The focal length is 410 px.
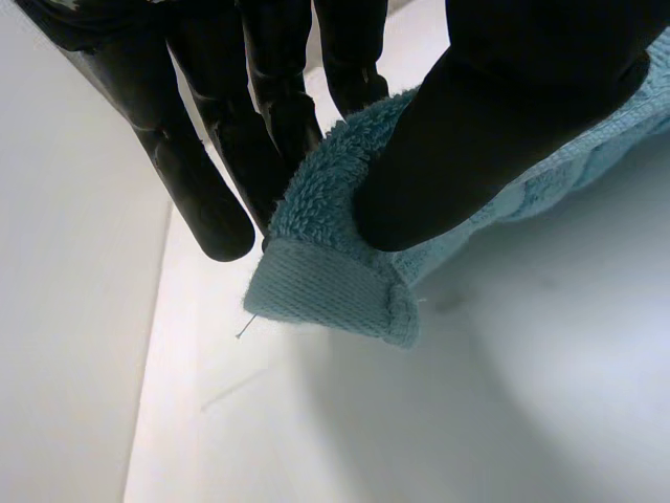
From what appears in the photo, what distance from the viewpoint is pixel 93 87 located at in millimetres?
618

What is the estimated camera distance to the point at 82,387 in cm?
31.8

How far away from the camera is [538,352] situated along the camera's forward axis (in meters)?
0.199

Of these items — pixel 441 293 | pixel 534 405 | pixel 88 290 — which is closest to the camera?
pixel 534 405

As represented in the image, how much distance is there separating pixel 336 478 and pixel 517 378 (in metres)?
0.106

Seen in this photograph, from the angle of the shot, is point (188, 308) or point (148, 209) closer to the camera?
point (188, 308)

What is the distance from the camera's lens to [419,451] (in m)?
0.202

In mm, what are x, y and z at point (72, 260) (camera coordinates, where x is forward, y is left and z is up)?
(380, 245, -5)

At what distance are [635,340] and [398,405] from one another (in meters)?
0.116

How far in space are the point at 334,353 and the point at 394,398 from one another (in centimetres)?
5.4

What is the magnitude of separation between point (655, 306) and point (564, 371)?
0.164ft

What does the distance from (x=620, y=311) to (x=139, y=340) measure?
0.389 metres

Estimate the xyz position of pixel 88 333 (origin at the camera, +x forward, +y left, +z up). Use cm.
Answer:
(35.0, 21.3, -6.8)

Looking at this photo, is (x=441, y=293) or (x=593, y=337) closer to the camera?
(x=593, y=337)

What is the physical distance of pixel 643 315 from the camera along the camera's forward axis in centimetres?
18.6

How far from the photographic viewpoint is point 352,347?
0.260m

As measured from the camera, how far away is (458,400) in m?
0.206

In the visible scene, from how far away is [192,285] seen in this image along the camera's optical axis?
0.432 metres

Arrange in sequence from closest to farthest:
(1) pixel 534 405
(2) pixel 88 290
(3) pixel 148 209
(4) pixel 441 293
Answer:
(1) pixel 534 405
(4) pixel 441 293
(2) pixel 88 290
(3) pixel 148 209

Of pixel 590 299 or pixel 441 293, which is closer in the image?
pixel 590 299

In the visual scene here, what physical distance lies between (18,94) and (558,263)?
54.4 centimetres

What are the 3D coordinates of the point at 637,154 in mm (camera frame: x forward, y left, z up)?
(234, -173, 58)

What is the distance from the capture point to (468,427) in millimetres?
196
